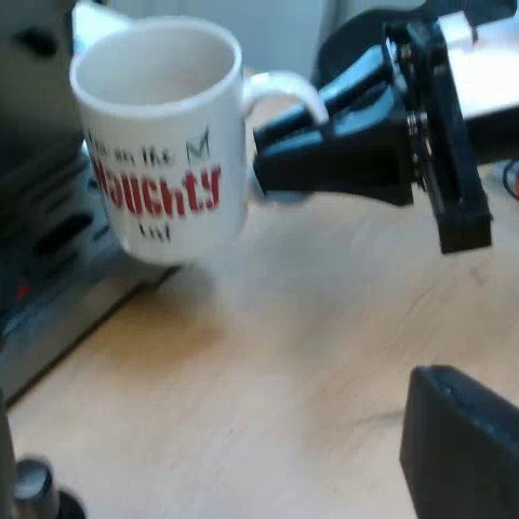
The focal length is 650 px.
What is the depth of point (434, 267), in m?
0.540
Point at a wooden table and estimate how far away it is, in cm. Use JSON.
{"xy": [267, 369], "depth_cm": 46.3}
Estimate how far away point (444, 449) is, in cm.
10.3
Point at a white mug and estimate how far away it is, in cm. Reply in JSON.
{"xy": [160, 141], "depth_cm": 28.6}
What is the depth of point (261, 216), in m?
0.575
